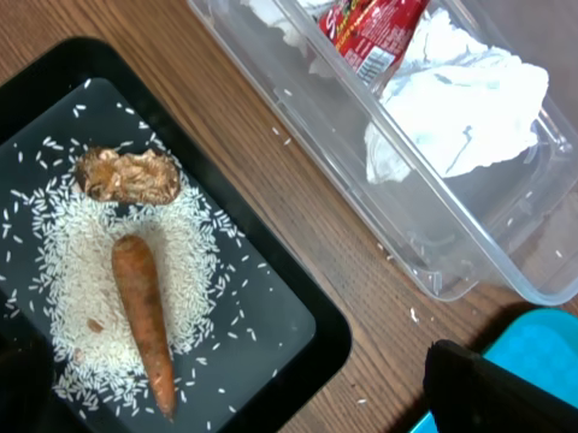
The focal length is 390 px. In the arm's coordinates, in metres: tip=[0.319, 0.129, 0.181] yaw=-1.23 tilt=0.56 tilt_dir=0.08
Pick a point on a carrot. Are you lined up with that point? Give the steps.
Carrot: at (134, 265)
Spot straight below the gripper: (196, 287)
Gap right in the picture ≈ -0.040 m
Gap up in the picture ≈ 0.016 m
Picture right, in the arm's axes = (cos(yaw), sin(yaw)) = (cos(-1.23), sin(-1.23)) = (0.334, -0.942)
Picture up, in the arm's axes = (-sin(yaw), cos(yaw)) = (0.942, 0.334)
Move = gap right × picture right + gap up × picture up = -0.040 × (0.334, -0.942) + 0.016 × (0.942, 0.334) = (0.002, 0.043) m
Target = tip + move = (0.319, 0.129) + (0.002, 0.043) = (0.321, 0.172) m
Length of the move = √(0.002² + 0.043²) = 0.043 m
Lined up (within 0.02 m)? 0.043 ≥ 0.02, so no
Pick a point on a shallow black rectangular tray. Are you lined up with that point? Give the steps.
Shallow black rectangular tray: at (83, 59)
Spot straight below the gripper: (196, 287)
Gap right in the picture ≈ -0.079 m
Gap up in the picture ≈ 0.151 m
Picture right, in the arm's axes = (cos(yaw), sin(yaw)) = (cos(-1.23), sin(-1.23)) = (0.334, -0.942)
Picture up, in the arm's axes = (-sin(yaw), cos(yaw)) = (0.942, 0.334)
Move = gap right × picture right + gap up × picture up = -0.079 × (0.334, -0.942) + 0.151 × (0.942, 0.334) = (0.116, 0.125) m
Target = tip + move = (0.319, 0.129) + (0.116, 0.125) = (0.435, 0.254) m
Length of the move = √(0.116² + 0.125²) = 0.171 m
Lined up (within 0.02 m)? 0.171 ≥ 0.02, so no
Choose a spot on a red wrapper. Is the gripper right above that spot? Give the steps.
Red wrapper: at (369, 25)
Spot straight below the gripper: (196, 287)
Gap right in the picture ≈ 0.118 m
Gap up in the picture ≈ 0.189 m
Picture right, in the arm's axes = (cos(yaw), sin(yaw)) = (cos(-1.23), sin(-1.23)) = (0.334, -0.942)
Picture up, in the arm's axes = (-sin(yaw), cos(yaw)) = (0.942, 0.334)
Move = gap right × picture right + gap up × picture up = 0.118 × (0.334, -0.942) + 0.189 × (0.942, 0.334) = (0.217, -0.048) m
Target = tip + move = (0.319, 0.129) + (0.217, -0.048) = (0.536, 0.081) m
Length of the move = √(0.217² + (-0.048)²) = 0.222 m
Lined up (within 0.02 m)? 0.222 ≥ 0.02, so no
